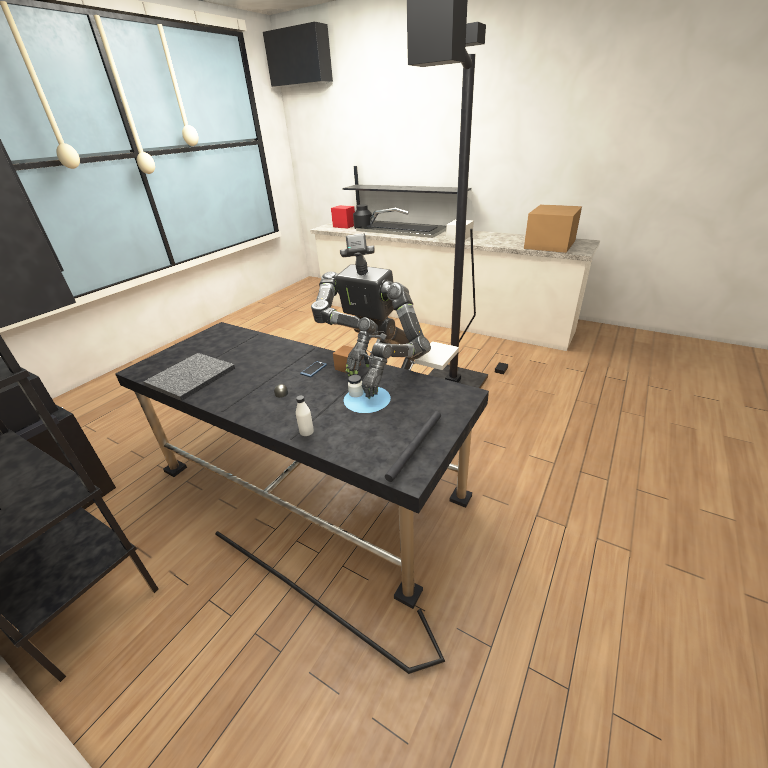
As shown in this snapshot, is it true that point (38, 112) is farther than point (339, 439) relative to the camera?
Yes

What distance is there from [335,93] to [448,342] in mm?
2953

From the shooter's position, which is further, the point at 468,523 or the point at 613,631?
the point at 468,523

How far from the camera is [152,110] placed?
136.67 inches

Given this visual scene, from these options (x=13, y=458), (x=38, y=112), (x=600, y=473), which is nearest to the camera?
(x=13, y=458)

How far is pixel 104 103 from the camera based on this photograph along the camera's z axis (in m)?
3.169

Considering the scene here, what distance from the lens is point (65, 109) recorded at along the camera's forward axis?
2.975 metres

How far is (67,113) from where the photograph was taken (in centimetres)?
299.0

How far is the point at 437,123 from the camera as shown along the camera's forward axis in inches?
156.92

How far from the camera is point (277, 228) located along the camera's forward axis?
495.6cm

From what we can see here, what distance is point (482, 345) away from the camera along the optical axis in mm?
3847

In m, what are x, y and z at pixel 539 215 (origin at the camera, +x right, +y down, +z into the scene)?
(1.235, -1.338, 3.246)

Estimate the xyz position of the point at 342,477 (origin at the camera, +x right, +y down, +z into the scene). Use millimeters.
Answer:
(-161, 363, 1586)

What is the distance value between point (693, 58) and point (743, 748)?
4.000 meters

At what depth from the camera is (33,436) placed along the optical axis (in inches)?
78.18

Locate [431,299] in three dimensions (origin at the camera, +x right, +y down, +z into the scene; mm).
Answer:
(480, -854, 4128)

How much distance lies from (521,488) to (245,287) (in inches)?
155.21

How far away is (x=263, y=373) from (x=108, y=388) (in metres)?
2.217

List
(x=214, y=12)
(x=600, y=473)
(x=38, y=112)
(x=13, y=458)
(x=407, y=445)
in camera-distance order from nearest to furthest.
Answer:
1. (x=407, y=445)
2. (x=13, y=458)
3. (x=600, y=473)
4. (x=38, y=112)
5. (x=214, y=12)

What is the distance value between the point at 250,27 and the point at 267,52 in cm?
23.9

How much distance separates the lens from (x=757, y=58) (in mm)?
2770

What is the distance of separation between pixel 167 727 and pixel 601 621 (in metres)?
1.761
